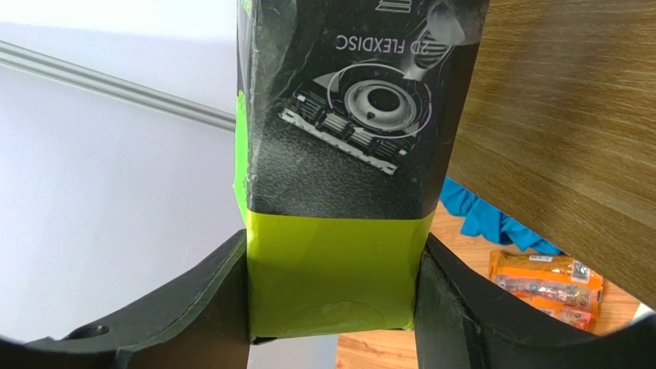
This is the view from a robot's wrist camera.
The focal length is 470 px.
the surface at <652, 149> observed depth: 126 mm.
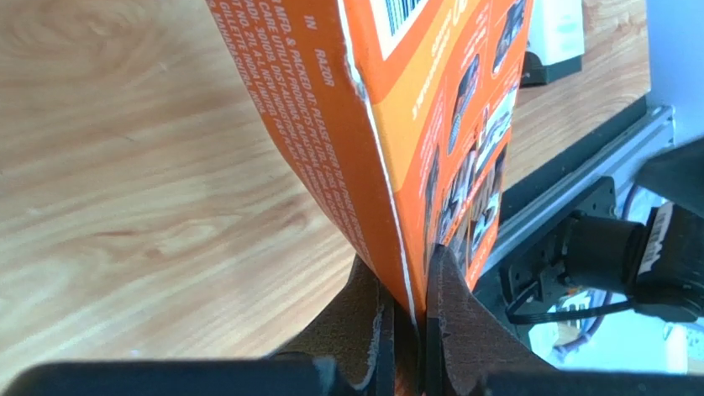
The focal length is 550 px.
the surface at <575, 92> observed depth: 471 mm.
